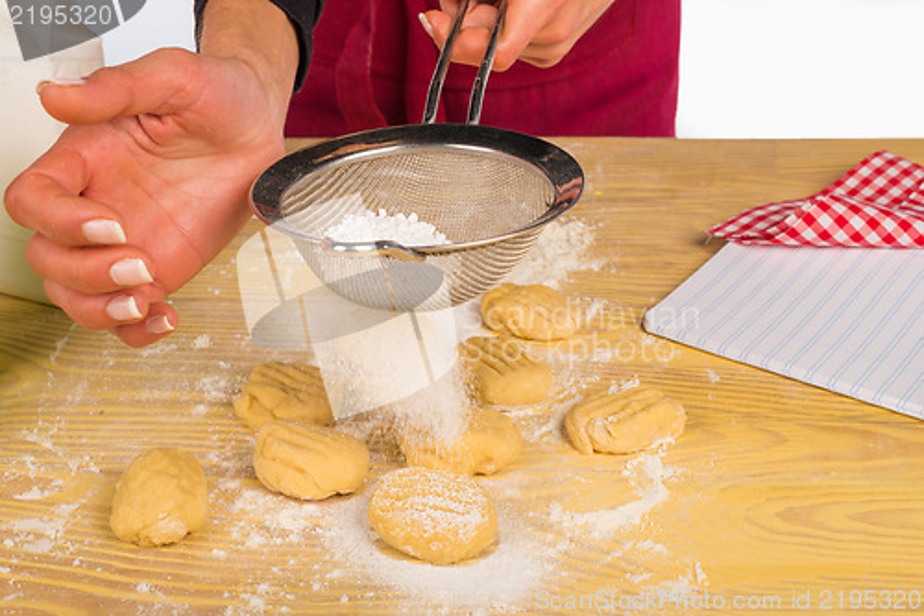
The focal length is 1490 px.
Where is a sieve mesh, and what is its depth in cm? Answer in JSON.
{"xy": [425, 191], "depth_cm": 69.5}
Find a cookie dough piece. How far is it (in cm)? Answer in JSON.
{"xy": [433, 515], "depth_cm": 56.2}
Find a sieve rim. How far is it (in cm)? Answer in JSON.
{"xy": [420, 139], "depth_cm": 68.4}
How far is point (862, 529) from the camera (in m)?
0.57
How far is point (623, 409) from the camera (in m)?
0.62
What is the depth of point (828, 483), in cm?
59.0
